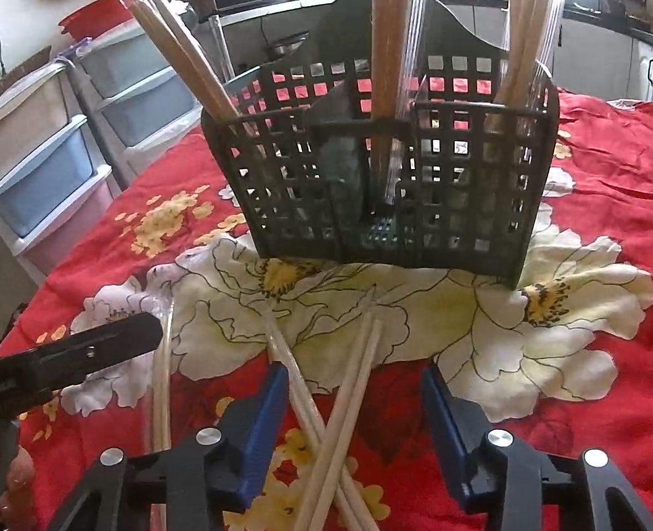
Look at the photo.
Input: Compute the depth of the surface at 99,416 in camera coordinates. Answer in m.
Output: 0.162 m.
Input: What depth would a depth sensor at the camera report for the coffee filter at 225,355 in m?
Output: There isn't a coffee filter in this view.
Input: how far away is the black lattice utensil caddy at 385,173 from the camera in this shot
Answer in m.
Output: 0.160 m.
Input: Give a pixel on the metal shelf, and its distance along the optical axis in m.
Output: No metal shelf in view, so I can't say.
